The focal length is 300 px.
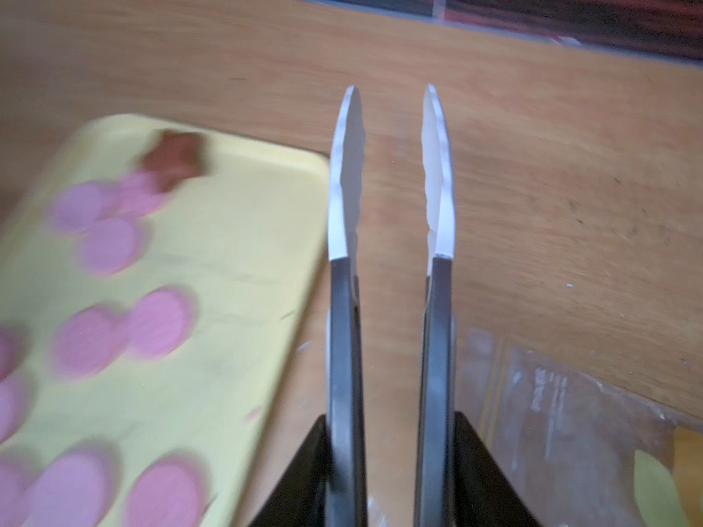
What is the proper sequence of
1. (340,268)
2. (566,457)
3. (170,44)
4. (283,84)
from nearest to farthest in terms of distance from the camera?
(340,268) → (566,457) → (283,84) → (170,44)

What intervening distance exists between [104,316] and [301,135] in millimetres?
188

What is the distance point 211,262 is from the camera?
0.224 meters

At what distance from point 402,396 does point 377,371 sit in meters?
0.021

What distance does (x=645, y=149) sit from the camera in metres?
0.224

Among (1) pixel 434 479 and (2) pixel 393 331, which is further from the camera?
(2) pixel 393 331

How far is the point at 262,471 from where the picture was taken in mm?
175

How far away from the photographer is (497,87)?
0.264 metres

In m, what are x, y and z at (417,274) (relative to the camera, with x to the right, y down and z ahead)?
(0.048, 0.007, 0.207)

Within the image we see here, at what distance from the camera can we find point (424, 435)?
76mm

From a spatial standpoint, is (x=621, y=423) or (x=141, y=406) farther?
(x=141, y=406)

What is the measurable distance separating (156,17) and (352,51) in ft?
0.708

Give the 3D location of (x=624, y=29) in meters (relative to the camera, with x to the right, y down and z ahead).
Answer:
(0.277, -0.222, 0.267)

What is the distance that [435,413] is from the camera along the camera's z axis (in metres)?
0.077

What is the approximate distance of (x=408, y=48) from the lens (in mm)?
292

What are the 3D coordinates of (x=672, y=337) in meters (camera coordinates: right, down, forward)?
(0.211, 0.045, 0.172)

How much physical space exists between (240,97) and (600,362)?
347 mm

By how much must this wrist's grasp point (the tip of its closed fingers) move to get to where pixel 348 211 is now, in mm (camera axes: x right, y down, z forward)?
(-12, -66, 6)

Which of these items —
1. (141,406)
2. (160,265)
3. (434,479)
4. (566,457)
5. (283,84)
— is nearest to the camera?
(434,479)

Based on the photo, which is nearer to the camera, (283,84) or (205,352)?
(205,352)

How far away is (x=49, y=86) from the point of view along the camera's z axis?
30.8cm

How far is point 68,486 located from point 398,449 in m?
0.184

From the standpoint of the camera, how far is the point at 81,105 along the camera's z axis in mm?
296

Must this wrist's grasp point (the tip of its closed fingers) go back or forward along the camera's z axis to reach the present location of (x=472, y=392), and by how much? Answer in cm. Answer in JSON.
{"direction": "forward", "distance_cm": 8.1}

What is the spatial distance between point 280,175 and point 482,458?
226mm

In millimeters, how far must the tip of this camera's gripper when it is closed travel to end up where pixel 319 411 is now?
99

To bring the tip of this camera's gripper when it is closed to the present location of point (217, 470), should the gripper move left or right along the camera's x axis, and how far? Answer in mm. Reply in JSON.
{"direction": "left", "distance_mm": 86}
